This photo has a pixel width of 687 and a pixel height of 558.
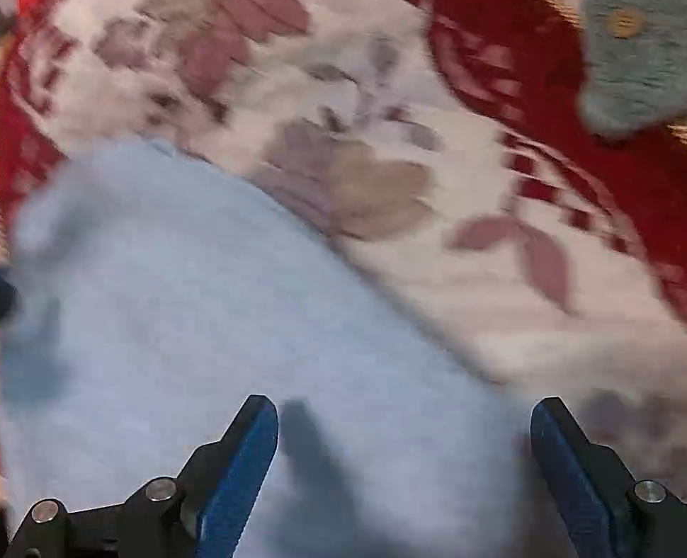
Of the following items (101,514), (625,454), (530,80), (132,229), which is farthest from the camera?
(530,80)

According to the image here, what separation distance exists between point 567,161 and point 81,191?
306 mm

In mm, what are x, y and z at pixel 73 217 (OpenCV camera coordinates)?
(-130, -29, 178)

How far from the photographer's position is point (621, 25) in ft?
0.752

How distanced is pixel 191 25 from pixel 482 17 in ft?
0.788

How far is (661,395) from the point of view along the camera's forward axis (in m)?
0.156

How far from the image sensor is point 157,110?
286 millimetres

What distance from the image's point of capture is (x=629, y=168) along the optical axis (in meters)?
0.249

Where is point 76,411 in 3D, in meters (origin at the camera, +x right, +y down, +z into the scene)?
(-0.114, 0.054, 0.152)

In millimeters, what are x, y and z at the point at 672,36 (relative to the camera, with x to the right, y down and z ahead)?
(213, -168, 195)

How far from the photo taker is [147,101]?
0.283m

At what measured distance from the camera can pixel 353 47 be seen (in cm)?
30.6

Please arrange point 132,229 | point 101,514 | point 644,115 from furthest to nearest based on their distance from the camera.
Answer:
point 644,115
point 132,229
point 101,514

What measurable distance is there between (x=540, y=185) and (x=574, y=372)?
5.39 inches

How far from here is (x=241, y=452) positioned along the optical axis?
0.306ft

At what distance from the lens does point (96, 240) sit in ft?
0.585

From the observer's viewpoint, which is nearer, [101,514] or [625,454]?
[101,514]

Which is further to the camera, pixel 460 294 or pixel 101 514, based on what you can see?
pixel 460 294

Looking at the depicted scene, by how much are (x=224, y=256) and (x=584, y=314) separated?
6.61 inches

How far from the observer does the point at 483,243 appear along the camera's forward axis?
0.731 ft

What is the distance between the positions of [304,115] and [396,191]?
102 mm

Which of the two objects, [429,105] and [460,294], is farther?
[429,105]

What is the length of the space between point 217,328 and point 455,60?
0.933ft
